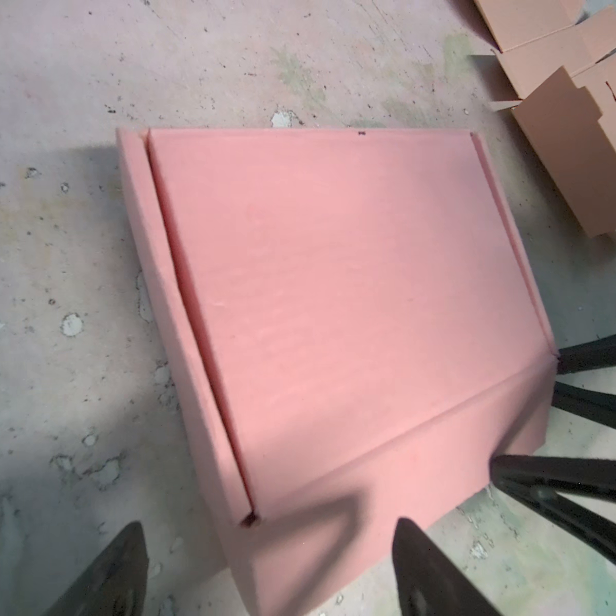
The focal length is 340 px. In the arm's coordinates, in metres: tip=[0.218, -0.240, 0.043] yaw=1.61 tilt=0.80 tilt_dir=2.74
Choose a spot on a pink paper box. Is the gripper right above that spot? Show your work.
Pink paper box: pixel (349, 313)
Going straight down, the gripper lands at: (263, 537)
Gap right in the image ≈ 0.029 m
Gap up in the image ≈ 0.061 m
Image right, in the arm's axes = (cos(yaw), sin(yaw)) = (cos(1.61), sin(1.61)) = (-0.039, 0.999)
Image up, in the arm's axes = (-sin(yaw), cos(yaw)) = (-0.999, -0.039)
Move = gap right × image right + gap up × image up = 0.029 × (-0.039, 0.999) + 0.061 × (-0.999, -0.039) = (-0.062, 0.027) m
Goal = tip + move = (0.218, -0.240) + (-0.062, 0.027) = (0.156, -0.213) m
Distance to move = √((-0.062)² + 0.027²) = 0.068 m
Lined up (within 0.02 m)? 0.068 ≥ 0.02, so no
